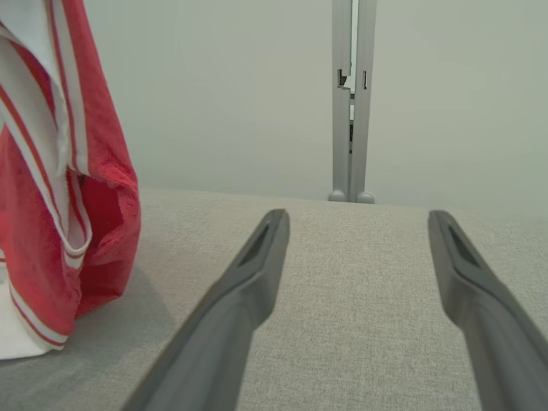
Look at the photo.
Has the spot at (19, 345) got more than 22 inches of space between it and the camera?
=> no
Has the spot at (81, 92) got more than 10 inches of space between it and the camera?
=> no
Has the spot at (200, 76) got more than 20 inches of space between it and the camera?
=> yes
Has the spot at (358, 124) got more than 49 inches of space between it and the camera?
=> no
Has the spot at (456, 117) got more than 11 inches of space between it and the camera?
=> yes
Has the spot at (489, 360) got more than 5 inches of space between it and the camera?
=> no
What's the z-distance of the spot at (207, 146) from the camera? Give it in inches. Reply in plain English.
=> Roughly 31.2 inches.
